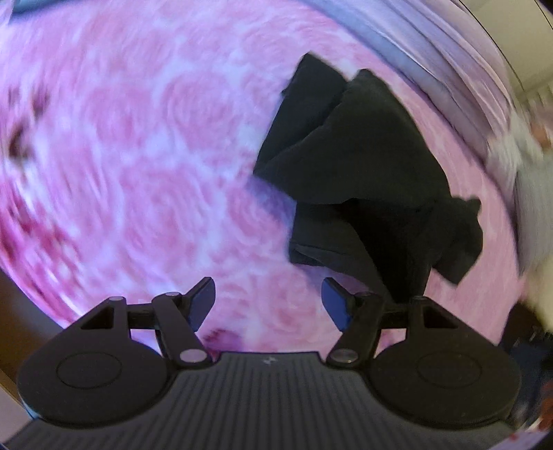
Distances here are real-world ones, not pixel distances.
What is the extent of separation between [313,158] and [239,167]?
9.6cm

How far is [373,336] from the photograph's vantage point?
71 millimetres

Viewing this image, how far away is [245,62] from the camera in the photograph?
1.151 ft

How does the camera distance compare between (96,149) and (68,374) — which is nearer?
(68,374)

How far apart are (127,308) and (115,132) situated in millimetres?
253

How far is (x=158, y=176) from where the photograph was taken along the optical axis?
0.870 feet

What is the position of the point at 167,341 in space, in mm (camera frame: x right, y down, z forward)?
(-30, 35, 68)

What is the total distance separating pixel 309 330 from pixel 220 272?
0.133 metres

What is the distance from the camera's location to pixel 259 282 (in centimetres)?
29.1

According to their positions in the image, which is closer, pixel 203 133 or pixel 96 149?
pixel 96 149

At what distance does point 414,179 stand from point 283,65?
0.287 m

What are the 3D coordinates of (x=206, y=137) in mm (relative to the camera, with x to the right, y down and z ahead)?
(-76, -107, 298)

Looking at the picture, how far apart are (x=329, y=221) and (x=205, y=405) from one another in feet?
0.911

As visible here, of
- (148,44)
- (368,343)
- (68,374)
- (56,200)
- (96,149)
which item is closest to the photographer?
(68,374)

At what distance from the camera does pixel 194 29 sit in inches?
12.93

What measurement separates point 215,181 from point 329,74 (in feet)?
0.754

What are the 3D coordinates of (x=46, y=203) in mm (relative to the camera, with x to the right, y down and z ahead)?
(-242, -24, 204)

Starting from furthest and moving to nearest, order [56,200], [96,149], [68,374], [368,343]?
[96,149]
[56,200]
[368,343]
[68,374]

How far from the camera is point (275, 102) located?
0.354 m

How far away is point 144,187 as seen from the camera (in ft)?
0.842

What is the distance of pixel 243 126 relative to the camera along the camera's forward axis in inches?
12.72

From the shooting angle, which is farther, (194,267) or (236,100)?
(236,100)

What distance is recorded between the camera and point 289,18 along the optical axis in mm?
416
